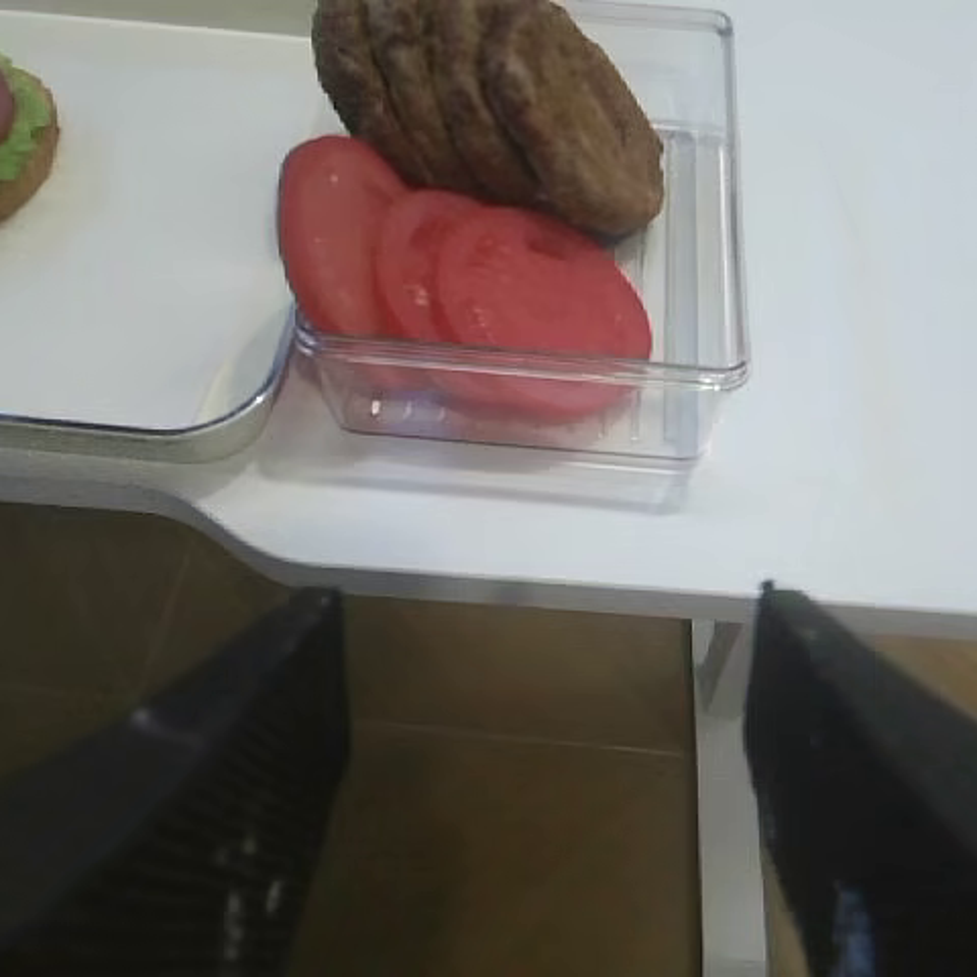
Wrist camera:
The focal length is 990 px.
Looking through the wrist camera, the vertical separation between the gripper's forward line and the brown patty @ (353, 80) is 6.3cm up.
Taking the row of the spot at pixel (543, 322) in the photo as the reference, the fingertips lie below it.
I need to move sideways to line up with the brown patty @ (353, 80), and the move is 6.3cm to the left.
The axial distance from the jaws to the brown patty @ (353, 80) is 24.2cm.
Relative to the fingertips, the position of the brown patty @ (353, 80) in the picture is higher.
